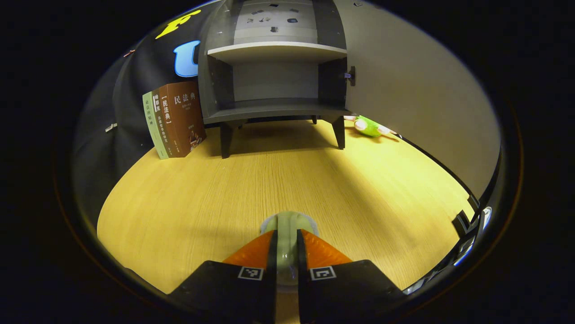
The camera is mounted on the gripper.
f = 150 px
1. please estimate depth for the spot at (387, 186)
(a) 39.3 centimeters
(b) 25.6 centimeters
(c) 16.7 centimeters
(b) 25.6 centimeters
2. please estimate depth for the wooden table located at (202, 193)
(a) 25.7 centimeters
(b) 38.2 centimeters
(a) 25.7 centimeters
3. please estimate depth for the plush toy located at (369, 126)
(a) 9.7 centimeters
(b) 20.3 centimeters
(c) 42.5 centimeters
(c) 42.5 centimeters
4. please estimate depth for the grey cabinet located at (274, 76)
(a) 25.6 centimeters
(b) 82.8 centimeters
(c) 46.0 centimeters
(c) 46.0 centimeters
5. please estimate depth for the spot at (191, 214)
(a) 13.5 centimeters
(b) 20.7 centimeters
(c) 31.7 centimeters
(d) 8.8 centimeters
(b) 20.7 centimeters
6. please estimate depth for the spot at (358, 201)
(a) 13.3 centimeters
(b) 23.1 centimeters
(b) 23.1 centimeters
